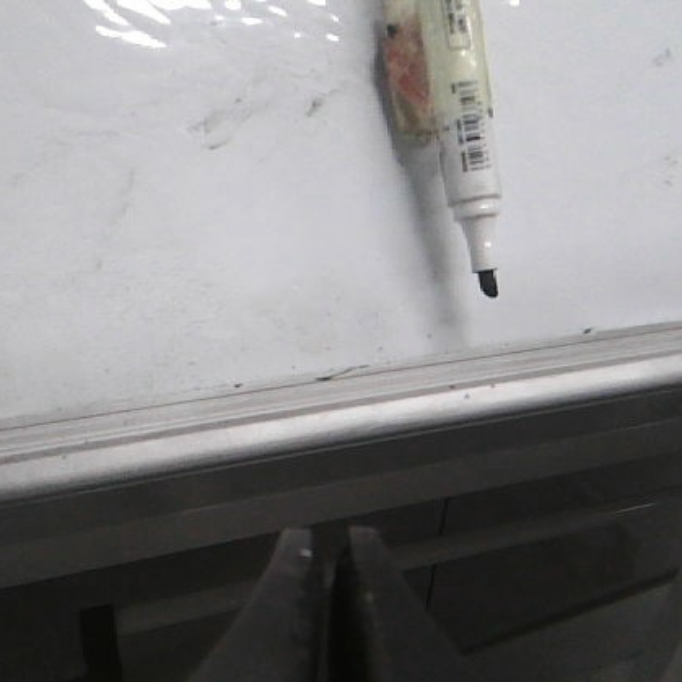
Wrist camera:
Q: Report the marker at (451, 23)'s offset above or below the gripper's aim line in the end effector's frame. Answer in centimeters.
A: up 8.0 centimetres
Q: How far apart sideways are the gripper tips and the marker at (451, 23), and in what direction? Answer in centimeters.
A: right 3.3 centimetres
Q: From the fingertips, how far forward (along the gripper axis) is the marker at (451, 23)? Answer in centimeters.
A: 12.8 centimetres
